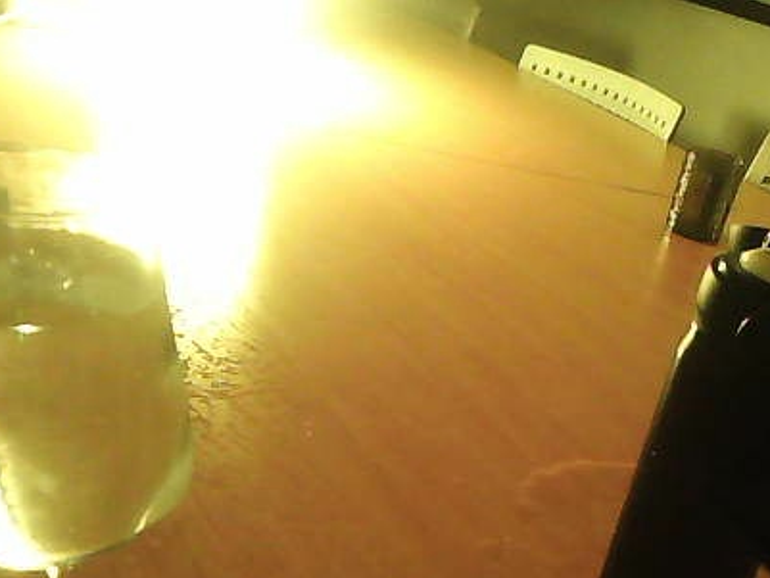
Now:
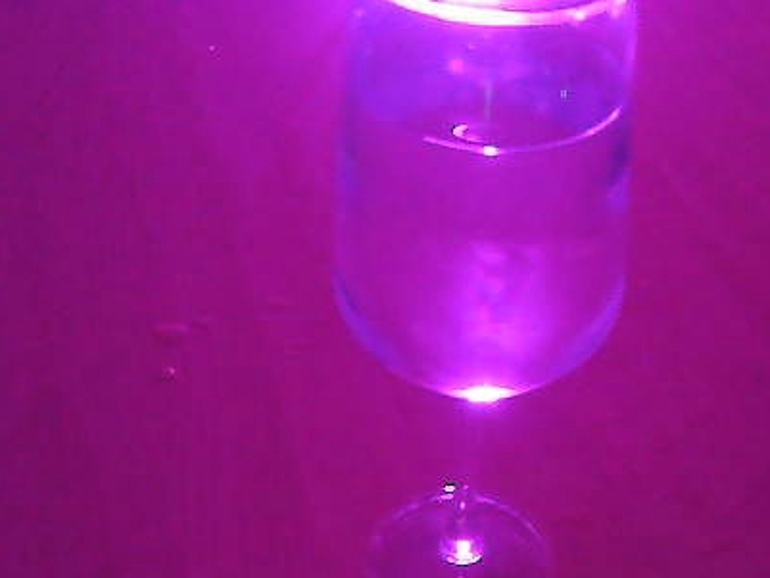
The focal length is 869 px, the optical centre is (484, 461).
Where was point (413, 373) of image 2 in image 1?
out of view
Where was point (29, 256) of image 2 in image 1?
out of view
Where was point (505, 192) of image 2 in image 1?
[26, 365]
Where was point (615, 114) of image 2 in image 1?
[142, 306]
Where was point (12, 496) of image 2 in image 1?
out of view
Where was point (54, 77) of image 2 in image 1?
out of view
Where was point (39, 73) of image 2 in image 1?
out of view
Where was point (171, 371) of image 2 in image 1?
out of view
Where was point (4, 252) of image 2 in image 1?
out of view
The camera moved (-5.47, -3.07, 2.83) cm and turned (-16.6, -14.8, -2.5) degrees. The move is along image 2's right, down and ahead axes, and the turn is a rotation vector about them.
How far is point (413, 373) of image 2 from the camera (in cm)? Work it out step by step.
Same point in image 1: out of view, so can't triangulate
Depth ≈ 21.5 cm
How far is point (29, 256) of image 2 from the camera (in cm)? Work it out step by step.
Same point in image 1: out of view, so can't triangulate
Depth ≈ 44.9 cm
